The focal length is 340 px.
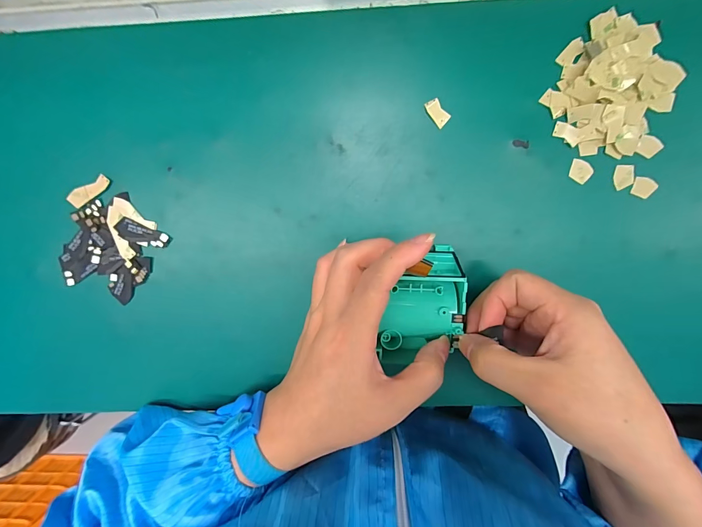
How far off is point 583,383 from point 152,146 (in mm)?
319

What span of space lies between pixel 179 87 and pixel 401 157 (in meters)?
0.169

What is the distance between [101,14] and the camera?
0.794 ft

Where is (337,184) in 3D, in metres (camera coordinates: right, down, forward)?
(-0.010, -0.060, 0.253)

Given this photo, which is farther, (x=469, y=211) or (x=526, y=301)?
(x=469, y=211)

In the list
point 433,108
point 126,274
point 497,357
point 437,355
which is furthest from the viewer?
point 126,274

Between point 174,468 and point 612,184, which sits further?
point 612,184

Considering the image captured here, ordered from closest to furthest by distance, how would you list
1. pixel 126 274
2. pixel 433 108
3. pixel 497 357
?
pixel 497 357, pixel 433 108, pixel 126 274

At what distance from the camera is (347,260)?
212mm

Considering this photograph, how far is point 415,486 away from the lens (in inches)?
8.01

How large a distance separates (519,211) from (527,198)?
0.034 ft

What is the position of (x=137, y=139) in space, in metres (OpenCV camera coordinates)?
(-0.160, -0.093, 0.252)

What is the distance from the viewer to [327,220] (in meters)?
0.257

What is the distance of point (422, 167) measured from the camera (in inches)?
9.83

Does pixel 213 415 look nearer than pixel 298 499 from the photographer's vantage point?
No

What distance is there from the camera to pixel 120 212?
0.259 meters

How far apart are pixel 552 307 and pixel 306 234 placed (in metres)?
0.170

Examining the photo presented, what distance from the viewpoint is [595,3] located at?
227mm

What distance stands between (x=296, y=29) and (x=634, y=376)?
0.300 meters

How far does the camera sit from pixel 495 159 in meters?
0.246

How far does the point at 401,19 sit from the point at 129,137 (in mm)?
217

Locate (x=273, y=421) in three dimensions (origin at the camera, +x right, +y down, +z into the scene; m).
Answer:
(-0.052, 0.105, 0.225)

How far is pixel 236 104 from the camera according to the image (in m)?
0.244
